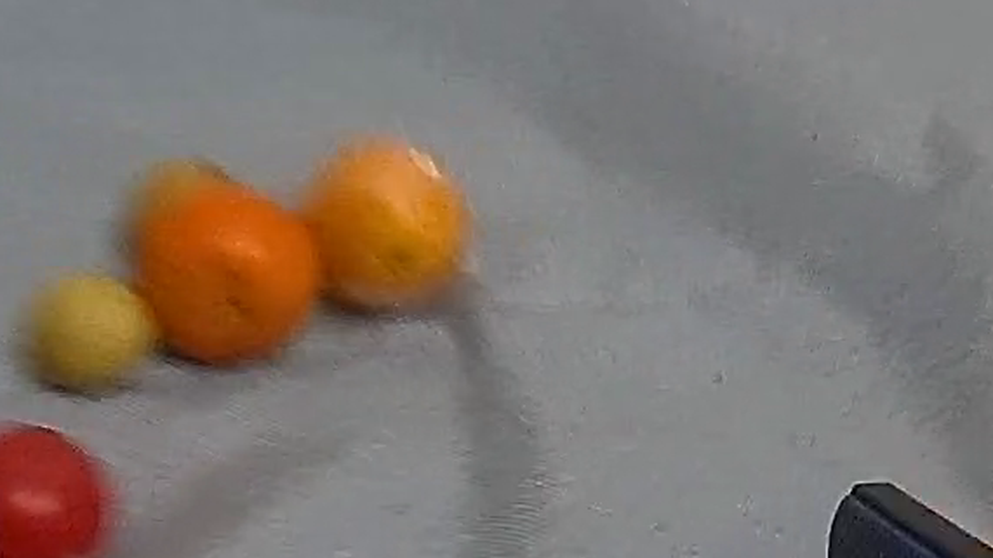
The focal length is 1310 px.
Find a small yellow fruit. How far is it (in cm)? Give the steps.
Pixel: (87, 329)
Edge pixels: (88, 273), (88, 391)
Apparent size = 391 - 273 = 118 px
Actual size ~ 2.4 cm
Depth = focal length * actual size / apparent size = 1310 * 2.4 / 118 = 26.6 cm
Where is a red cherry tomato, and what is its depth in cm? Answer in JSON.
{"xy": [39, 485], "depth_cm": 21.6}
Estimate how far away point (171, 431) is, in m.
0.250
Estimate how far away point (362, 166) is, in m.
0.282
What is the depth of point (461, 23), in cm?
36.0
